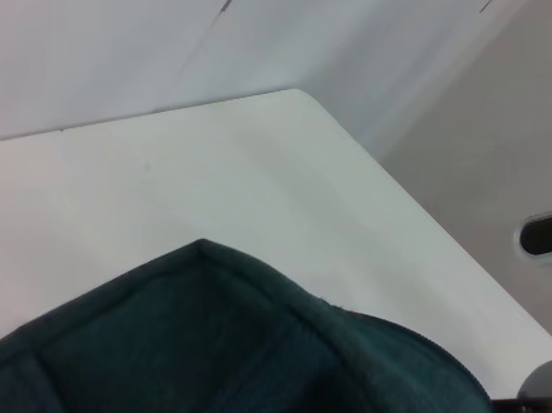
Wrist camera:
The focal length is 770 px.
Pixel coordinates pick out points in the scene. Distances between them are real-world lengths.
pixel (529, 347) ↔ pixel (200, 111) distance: 39.4 cm
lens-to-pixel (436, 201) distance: 155.6 cm
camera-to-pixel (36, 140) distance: 51.7 cm
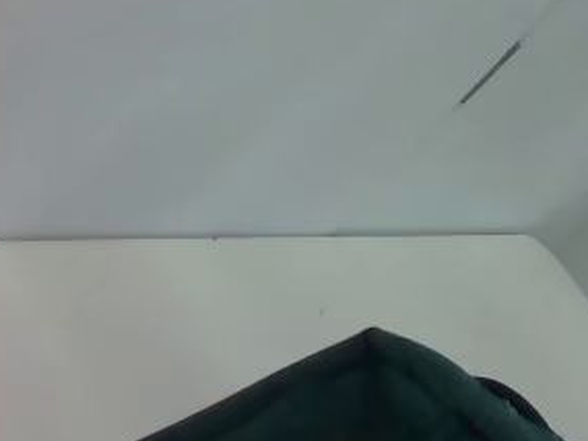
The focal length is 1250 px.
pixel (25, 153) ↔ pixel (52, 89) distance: 3.5 cm
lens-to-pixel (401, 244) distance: 74.2 cm
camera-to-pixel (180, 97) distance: 47.9 cm
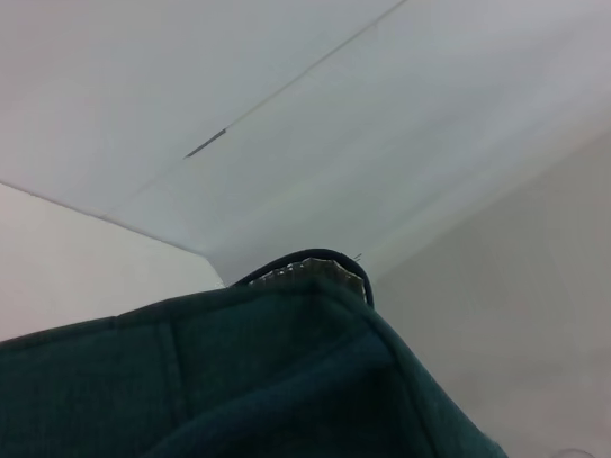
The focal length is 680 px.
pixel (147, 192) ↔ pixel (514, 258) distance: 100.1 cm
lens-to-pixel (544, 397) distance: 140.9 cm
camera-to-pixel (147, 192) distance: 65.0 cm
